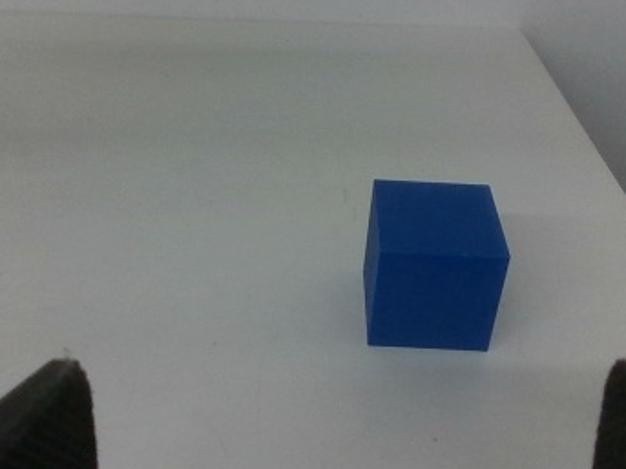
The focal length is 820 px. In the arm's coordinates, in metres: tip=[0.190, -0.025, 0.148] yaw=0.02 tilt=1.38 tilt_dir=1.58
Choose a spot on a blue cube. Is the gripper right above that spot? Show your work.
Blue cube: pixel (437, 261)
Where the gripper would land: below the picture
Offset right in the picture ≈ 0.048 m
Offset up in the picture ≈ 0.167 m
Picture right, in the arm's axes = (cos(yaw), sin(yaw)) = (cos(0.02), sin(0.02)) = (1.000, 0.020)
Picture up, in the arm's axes = (-sin(yaw), cos(yaw)) = (-0.020, 1.000)
Move = offset right * picture right + offset up * picture up = 0.048 * (1.000, 0.020) + 0.167 * (-0.020, 1.000) = (0.045, 0.168) m
Target = tip + move = (0.190, -0.025) + (0.045, 0.168) = (0.235, 0.143) m
Length of the move = sqrt(0.045^2 + 0.168^2) = 0.174 m
Lined up (within 0.02 m)? 0.174 >= 0.02, so no
